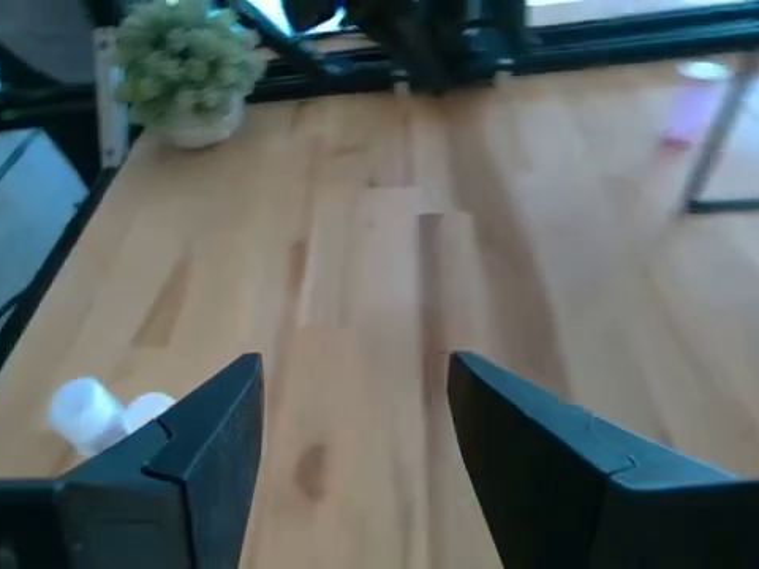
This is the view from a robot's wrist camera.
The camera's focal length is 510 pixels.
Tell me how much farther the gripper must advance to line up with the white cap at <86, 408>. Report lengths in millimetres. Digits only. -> 138
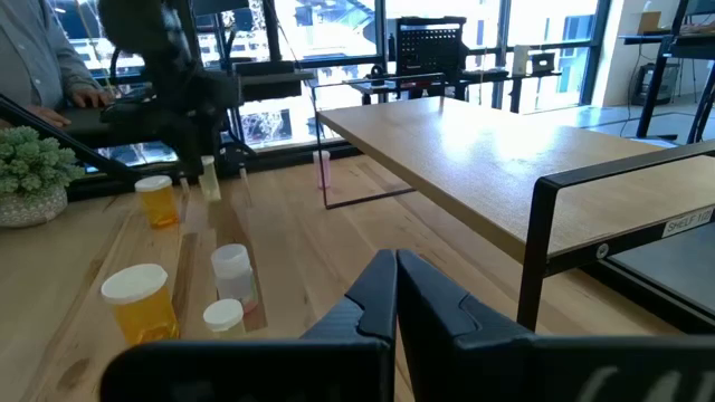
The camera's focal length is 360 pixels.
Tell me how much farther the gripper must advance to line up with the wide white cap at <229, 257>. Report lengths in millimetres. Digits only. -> 190
